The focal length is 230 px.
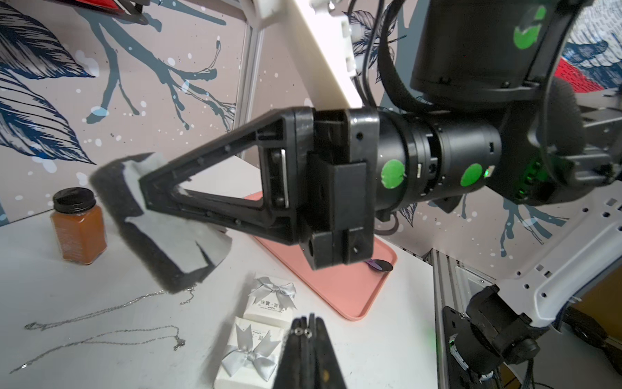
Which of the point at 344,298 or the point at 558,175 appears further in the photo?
the point at 344,298

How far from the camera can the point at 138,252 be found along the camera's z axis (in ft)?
0.33

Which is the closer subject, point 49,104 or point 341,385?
point 341,385

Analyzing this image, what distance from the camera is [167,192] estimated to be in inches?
4.42

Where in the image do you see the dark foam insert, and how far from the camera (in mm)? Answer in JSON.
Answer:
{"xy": [162, 222], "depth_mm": 108}

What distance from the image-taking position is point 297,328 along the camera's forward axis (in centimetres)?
8.6

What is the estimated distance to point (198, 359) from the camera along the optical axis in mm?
304

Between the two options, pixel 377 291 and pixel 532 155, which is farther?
pixel 377 291

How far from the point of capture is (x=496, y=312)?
0.36 m

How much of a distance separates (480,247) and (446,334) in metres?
0.32

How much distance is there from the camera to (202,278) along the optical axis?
10.8 cm

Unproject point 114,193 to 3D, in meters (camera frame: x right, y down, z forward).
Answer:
(-0.084, -0.001, 0.098)

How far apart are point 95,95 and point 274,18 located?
52.7 cm

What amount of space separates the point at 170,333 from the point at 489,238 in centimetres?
75.5

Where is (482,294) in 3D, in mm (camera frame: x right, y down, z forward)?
(275, 150, 381)

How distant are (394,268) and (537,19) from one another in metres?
0.54

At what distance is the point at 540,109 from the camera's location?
0.13 metres

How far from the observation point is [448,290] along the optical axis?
1.896 ft
